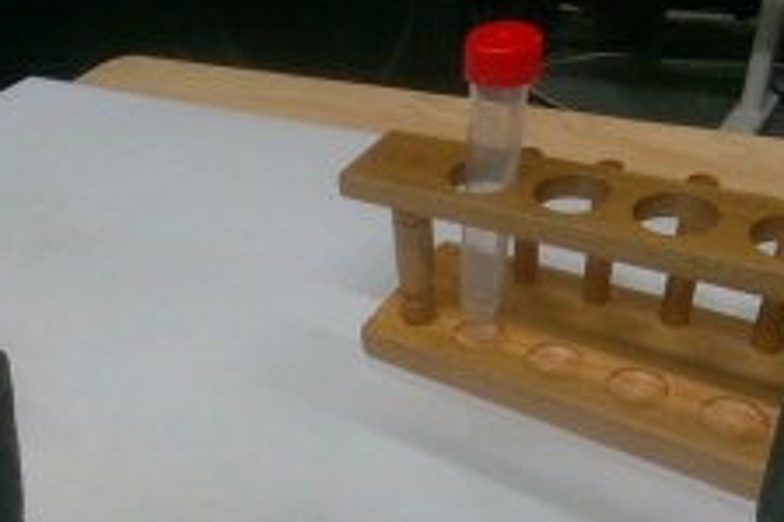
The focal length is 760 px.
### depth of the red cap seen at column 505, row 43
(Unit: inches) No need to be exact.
The camera is 8 in from the red cap seen at column 505, row 43.

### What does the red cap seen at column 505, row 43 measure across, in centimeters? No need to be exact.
roughly 2 cm

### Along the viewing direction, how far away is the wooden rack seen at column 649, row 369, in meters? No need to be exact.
The depth is 0.26 m.

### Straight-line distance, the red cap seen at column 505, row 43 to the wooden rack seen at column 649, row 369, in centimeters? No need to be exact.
About 13 cm.

